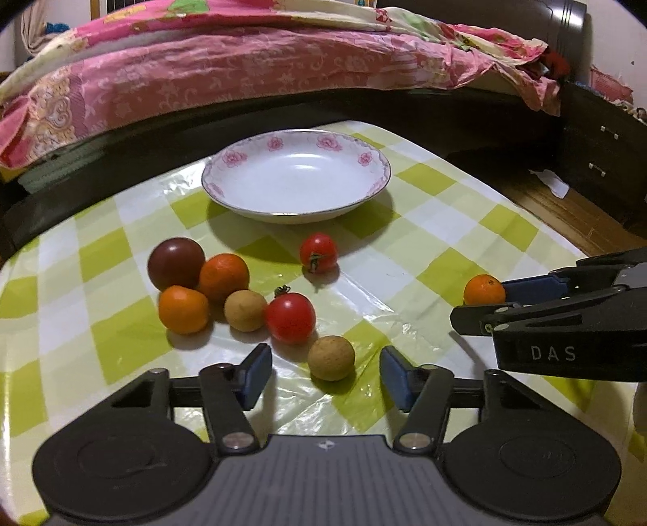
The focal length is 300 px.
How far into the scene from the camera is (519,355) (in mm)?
103

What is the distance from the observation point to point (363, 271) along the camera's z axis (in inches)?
8.69

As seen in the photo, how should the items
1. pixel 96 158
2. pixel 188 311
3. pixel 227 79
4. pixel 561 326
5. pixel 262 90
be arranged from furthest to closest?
pixel 262 90, pixel 227 79, pixel 96 158, pixel 188 311, pixel 561 326

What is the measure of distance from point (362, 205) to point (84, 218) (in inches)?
12.06

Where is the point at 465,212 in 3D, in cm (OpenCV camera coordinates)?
(14.2, -6.8, 27.6)

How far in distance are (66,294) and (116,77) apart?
0.815 feet

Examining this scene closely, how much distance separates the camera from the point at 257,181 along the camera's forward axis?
0.29m

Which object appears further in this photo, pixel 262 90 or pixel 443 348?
pixel 262 90

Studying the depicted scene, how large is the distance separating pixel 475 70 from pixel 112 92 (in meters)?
0.67

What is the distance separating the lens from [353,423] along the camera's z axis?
144 millimetres

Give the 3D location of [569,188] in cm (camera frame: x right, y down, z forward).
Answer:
(110.6, -41.6, 98.0)

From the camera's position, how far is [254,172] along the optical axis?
0.996 feet

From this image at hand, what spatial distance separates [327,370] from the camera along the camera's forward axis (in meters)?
0.15

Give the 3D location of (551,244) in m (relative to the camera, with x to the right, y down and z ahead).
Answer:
(0.232, -0.036, 0.243)

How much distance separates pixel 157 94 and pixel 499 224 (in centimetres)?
40.1

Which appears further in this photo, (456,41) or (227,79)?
(456,41)

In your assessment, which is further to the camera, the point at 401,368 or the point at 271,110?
the point at 271,110

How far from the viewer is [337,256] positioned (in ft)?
0.71

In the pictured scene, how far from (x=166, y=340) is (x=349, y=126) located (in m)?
0.38

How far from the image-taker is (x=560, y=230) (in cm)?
74.2

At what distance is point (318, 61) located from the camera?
1.132 ft

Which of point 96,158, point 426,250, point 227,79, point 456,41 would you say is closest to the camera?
point 426,250

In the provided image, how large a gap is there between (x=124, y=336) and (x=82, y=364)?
4.0 centimetres
